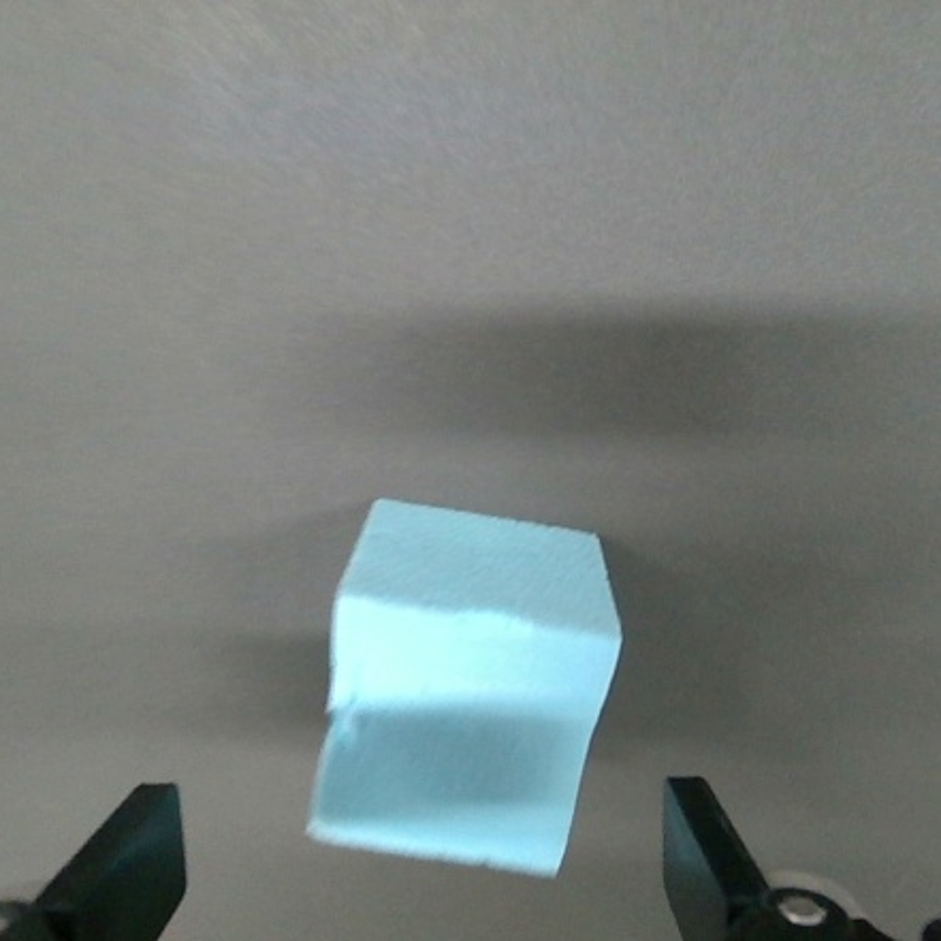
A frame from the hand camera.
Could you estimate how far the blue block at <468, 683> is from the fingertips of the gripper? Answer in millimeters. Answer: 33 millimeters
